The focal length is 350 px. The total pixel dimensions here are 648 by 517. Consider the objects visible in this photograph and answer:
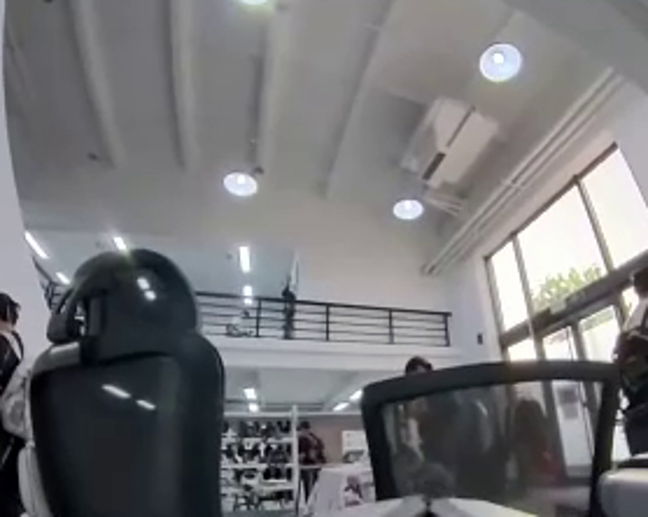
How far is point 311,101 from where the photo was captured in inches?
215.45

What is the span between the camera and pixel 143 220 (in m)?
5.952

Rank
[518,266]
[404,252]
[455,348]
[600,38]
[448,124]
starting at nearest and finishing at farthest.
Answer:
[600,38] → [448,124] → [518,266] → [455,348] → [404,252]

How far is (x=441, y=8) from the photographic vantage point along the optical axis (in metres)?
3.972

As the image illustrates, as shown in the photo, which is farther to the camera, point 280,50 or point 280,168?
point 280,168

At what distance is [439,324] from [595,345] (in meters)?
3.106

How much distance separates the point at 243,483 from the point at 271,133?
543.2cm

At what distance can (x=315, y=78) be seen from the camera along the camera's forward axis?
5126 millimetres

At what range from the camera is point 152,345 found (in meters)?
0.464

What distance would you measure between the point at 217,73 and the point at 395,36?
250.3 centimetres

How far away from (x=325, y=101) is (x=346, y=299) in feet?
10.712

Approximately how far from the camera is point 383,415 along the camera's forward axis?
540mm

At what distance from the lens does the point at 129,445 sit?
467mm

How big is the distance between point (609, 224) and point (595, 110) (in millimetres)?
1513

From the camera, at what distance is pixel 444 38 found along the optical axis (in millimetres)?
4296

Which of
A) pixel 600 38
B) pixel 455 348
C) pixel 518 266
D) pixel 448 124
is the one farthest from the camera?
pixel 455 348

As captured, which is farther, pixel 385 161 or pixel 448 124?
pixel 385 161

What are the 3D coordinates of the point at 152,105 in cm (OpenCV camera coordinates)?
(-267.2, -234.9, 542.0)

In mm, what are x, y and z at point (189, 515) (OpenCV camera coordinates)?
(-193, 316, 388)

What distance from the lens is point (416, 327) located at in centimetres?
623.9

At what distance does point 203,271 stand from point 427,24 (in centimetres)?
487.9

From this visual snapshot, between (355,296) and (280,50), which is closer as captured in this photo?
(280,50)

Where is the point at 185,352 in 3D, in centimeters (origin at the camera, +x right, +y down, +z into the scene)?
(-18.2, 11.5, 45.3)
